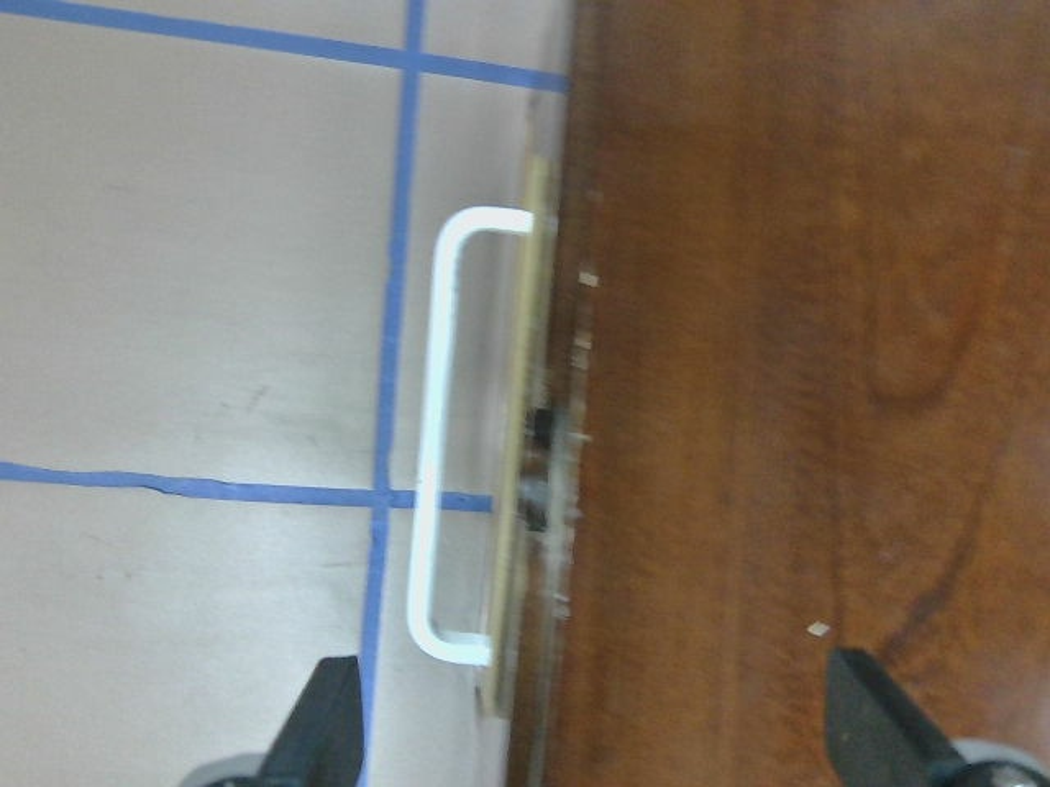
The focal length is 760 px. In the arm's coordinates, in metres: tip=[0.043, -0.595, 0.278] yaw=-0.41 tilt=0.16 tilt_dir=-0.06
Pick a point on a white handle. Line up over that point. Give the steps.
White handle: at (450, 646)
Where the gripper would land: (535, 568)
Error right in the image ≈ -0.026 m
Error up in the image ≈ -0.054 m
Image right, in the arm's axes = (cos(yaw), sin(yaw)) = (cos(-0.41), sin(-0.41)) = (0.917, -0.399)
Image up, in the arm's axes = (-sin(yaw), cos(yaw)) = (0.399, 0.917)
Move = error right · image right + error up · image up = -0.026 · (0.917, -0.399) + (-0.054) · (0.399, 0.917) = (-0.045, -0.039) m
New position = tip + move = (0.043, -0.595) + (-0.045, -0.039) = (-0.002, -0.634) m
Length of the move = √((-0.045)² + (-0.039)²) = 0.060 m
Already lined up (within 0.02 m)? 0.060 ≥ 0.02, so no
